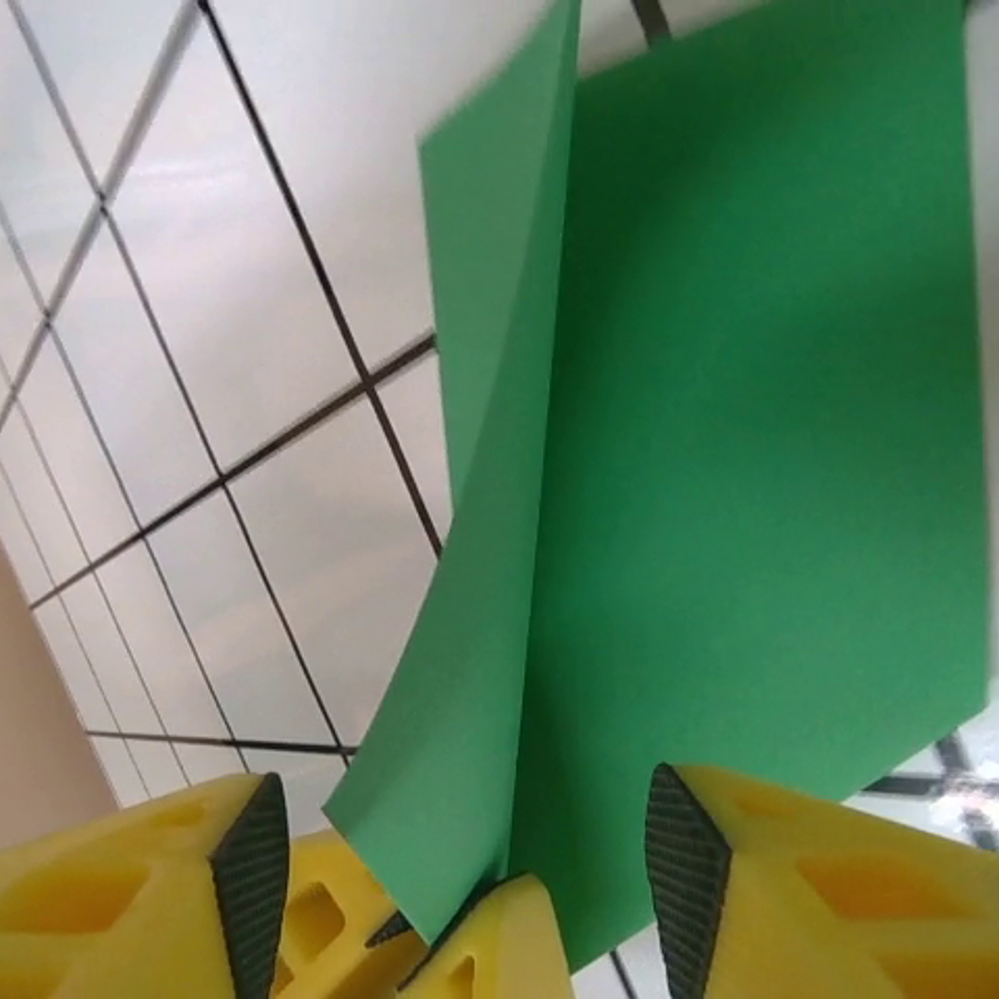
In the end effector frame, the vertical misalignment between the approach axis and the green paper at (x=752, y=571) is 0.003 m up.
Moving straight along its axis, the tool tip reaches the level of the green paper at (x=752, y=571) after 0.048 m.
The green paper at (x=752, y=571) is positioned to the gripper's right.
